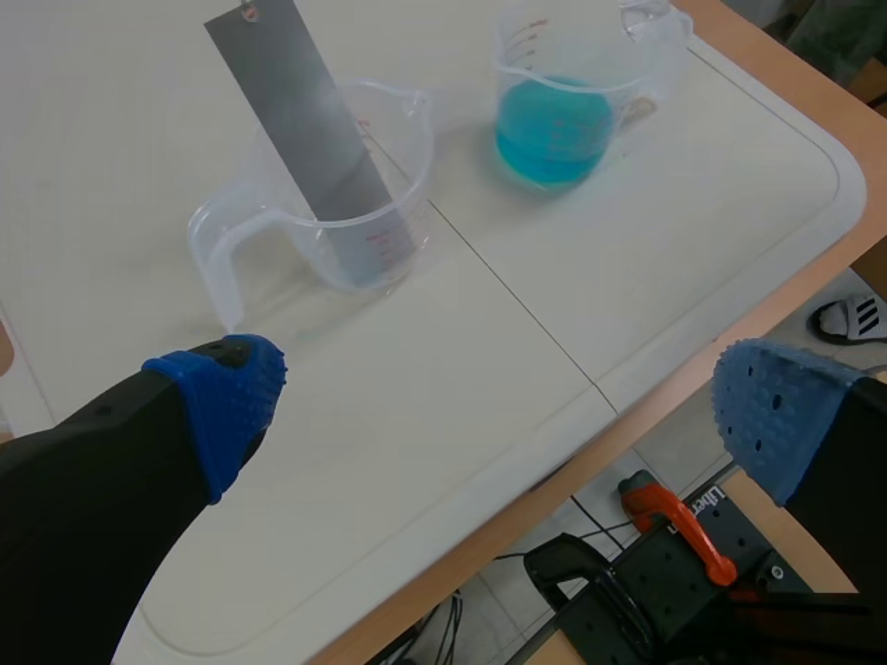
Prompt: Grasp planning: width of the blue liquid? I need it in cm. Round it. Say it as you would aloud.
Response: seven centimetres

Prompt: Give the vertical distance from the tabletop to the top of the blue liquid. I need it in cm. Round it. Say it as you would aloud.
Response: seven centimetres

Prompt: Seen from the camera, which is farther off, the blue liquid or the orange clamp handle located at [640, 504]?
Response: the orange clamp handle

